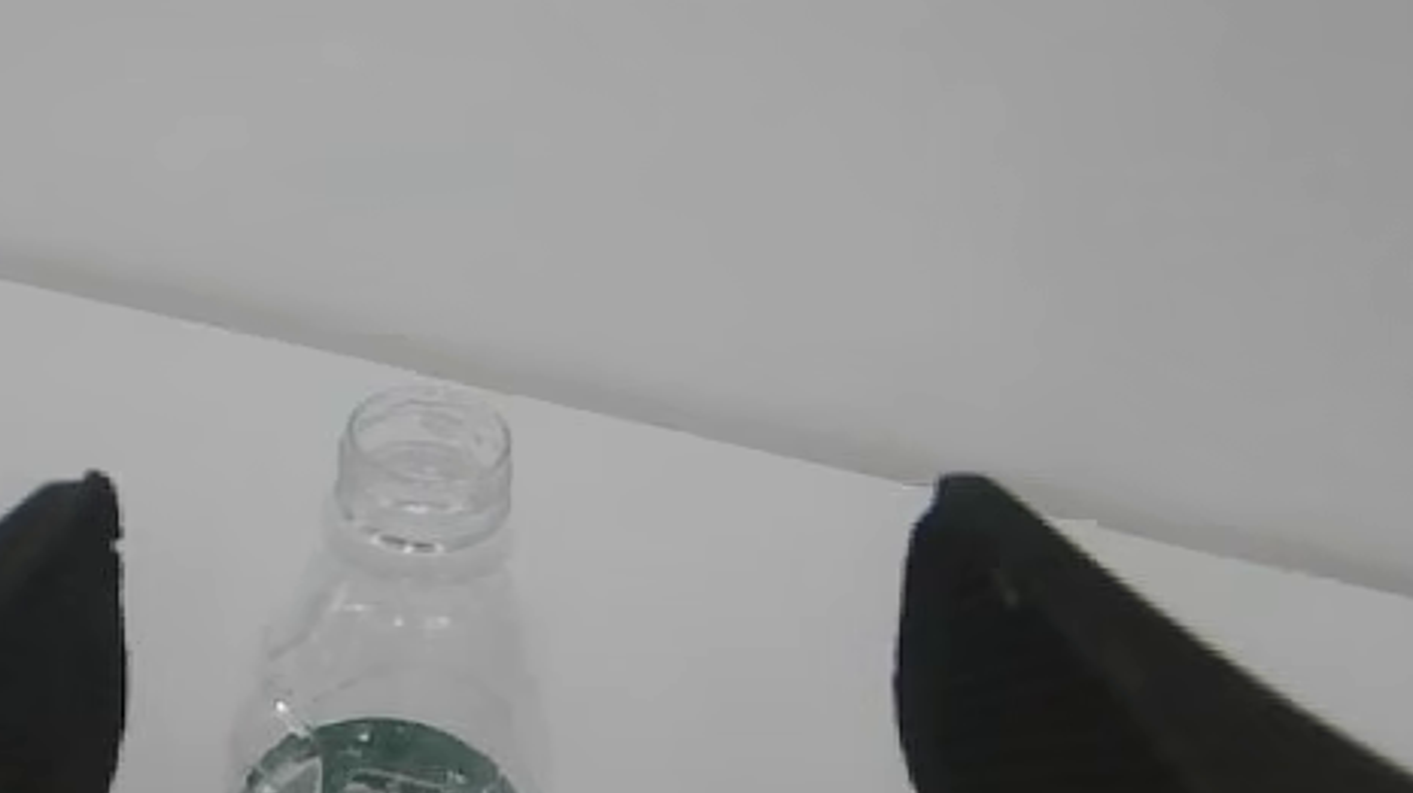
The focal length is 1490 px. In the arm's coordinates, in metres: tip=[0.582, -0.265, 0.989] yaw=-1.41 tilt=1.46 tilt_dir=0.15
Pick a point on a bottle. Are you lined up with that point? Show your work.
Bottle: at (396, 767)
Going straight down, the gripper lands: below the image
Gap right in the image ~ 0.000 m
Gap up in the image ~ 0.083 m
Image right, in the arm's axes = (cos(yaw), sin(yaw)) = (cos(-1.41), sin(-1.41)) = (0.160, -0.987)
Image up, in the arm's axes = (-sin(yaw), cos(yaw)) = (0.987, 0.160)
Move = gap right * image right + gap up * image up = 0.000 * (0.160, -0.987) + 0.083 * (0.987, 0.160) = (0.082, 0.013) m
Goal = tip + move = (0.582, -0.265) + (0.082, 0.013) = (0.664, -0.252) m
Distance to move = sqrt(0.082**2 + 0.013**2) = 0.083 m
Lined up (within 0.02 m)? 0.083 >= 0.02, so no
